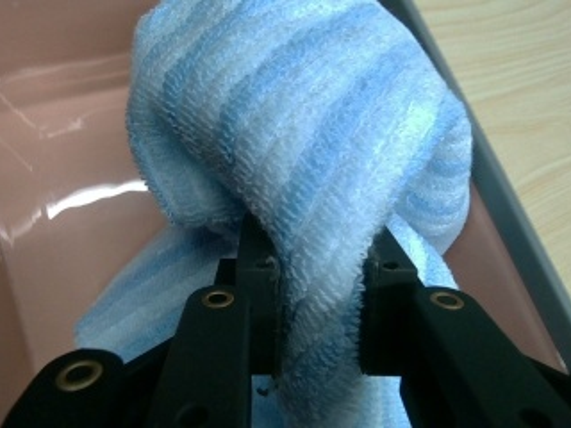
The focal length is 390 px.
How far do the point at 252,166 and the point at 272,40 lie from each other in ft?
0.102

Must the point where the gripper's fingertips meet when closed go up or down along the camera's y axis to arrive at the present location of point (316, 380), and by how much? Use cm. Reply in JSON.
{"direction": "down", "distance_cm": 3.0}

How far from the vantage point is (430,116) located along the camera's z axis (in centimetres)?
9.1

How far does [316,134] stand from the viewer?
84 millimetres

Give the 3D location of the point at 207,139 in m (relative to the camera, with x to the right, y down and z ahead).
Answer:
(-0.018, -0.017, 0.090)

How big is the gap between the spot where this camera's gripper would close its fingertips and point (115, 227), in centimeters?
11.5

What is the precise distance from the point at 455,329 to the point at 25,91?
219 millimetres

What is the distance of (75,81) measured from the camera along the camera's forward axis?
19.9 cm

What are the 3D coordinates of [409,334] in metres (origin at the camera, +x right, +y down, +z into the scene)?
(0.024, 0.023, 0.075)

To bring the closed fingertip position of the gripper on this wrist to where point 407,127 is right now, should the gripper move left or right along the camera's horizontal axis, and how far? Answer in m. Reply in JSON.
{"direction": "right", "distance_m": 0.020}

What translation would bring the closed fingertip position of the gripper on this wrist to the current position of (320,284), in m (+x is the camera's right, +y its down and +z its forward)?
(0.000, 0.008, -0.033)

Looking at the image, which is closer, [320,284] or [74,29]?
[320,284]

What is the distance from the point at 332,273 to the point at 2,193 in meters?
0.173

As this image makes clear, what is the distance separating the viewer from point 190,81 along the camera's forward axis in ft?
0.292

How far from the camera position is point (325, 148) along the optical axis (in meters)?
0.083

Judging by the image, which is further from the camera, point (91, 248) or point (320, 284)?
point (91, 248)

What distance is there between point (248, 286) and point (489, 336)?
0.141ft

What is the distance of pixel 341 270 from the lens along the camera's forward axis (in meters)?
0.079

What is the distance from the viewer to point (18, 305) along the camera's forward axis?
165 millimetres

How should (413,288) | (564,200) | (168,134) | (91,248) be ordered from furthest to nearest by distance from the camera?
1. (564,200)
2. (91,248)
3. (168,134)
4. (413,288)

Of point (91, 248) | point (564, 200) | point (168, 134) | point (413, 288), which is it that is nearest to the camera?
point (413, 288)

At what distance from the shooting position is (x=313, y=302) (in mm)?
80

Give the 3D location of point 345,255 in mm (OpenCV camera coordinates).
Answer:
(12, 9, 80)

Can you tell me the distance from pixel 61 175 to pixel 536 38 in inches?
14.22

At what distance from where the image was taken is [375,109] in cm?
8.7

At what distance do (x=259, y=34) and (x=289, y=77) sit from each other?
1.4 centimetres

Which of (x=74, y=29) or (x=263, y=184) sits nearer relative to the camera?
(x=263, y=184)
